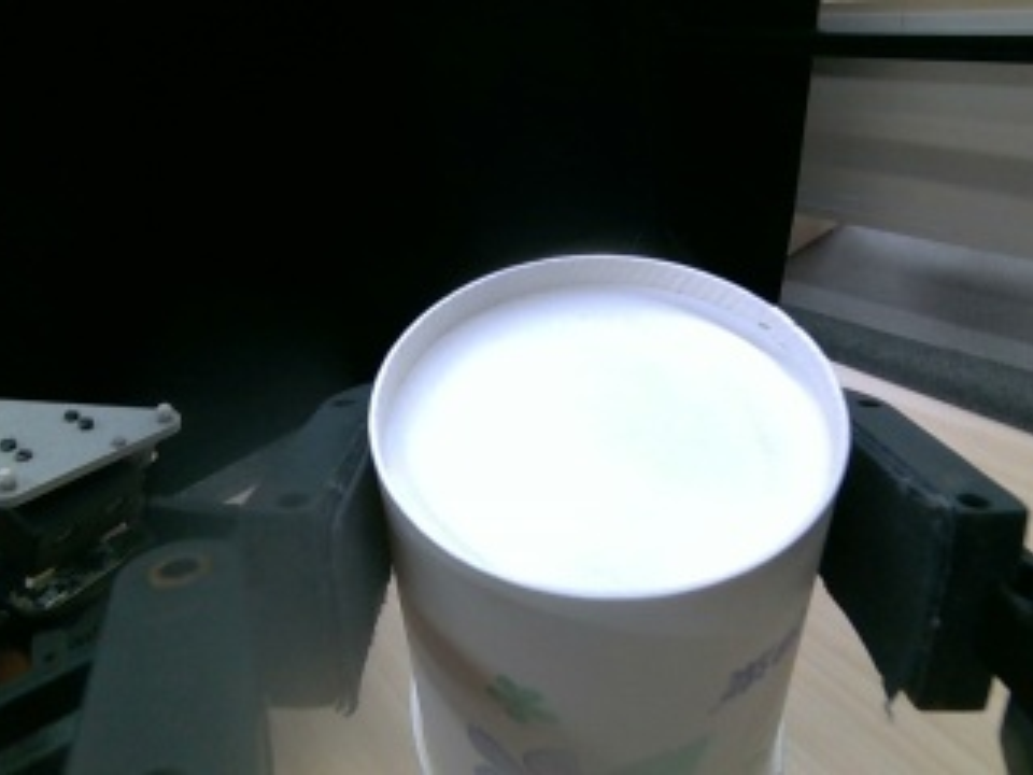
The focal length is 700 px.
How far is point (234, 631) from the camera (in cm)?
5.1
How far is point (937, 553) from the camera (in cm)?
6.8
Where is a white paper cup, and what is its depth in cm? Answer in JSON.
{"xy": [608, 421], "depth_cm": 7.8}
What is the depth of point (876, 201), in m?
1.68
